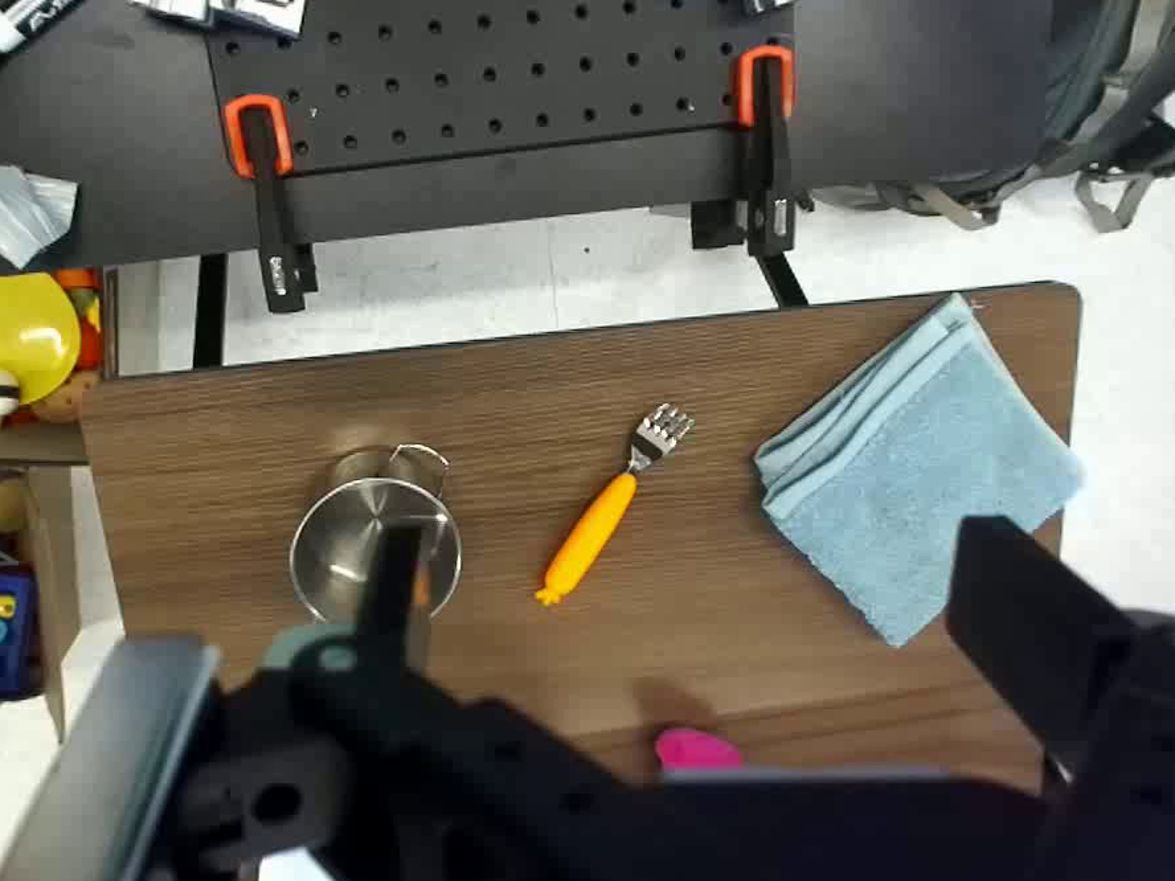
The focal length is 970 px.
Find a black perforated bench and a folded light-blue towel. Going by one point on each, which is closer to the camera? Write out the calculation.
Black perforated bench: at (500, 76), depth: about 51.0 cm
Folded light-blue towel: at (904, 478), depth: about 61.6 cm
Compare the depths: 51.0 < 61.6
Answer: black perforated bench
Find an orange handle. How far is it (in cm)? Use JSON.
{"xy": [592, 539], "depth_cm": 61.8}
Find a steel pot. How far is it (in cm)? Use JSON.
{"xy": [336, 539], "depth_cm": 60.7}
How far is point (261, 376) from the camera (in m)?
0.582
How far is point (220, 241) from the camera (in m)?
0.530
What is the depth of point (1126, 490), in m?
1.515
